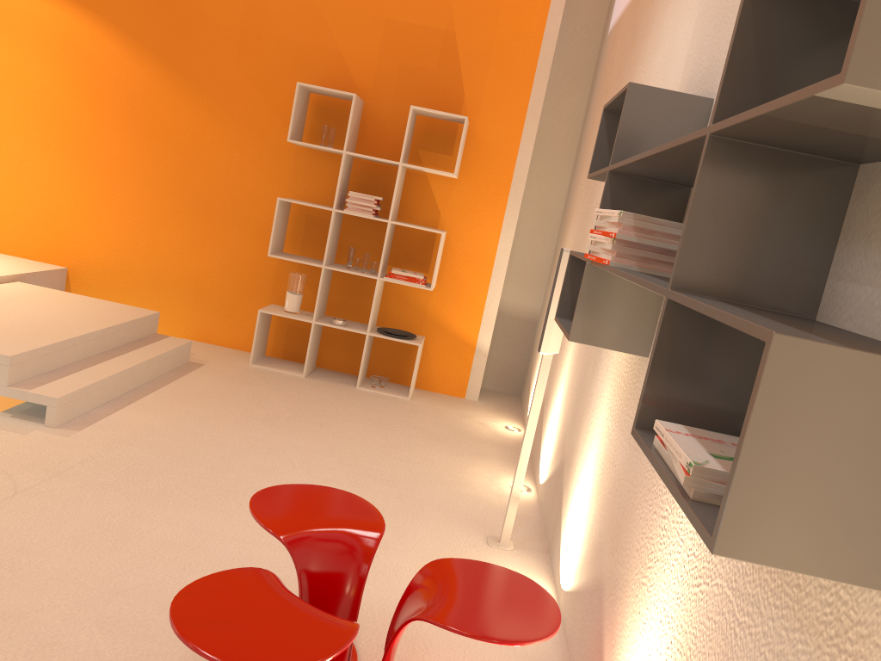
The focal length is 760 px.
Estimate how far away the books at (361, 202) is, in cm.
540.2
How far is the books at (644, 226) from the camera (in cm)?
208.4
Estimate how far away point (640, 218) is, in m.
2.071
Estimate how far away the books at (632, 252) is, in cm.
209.5
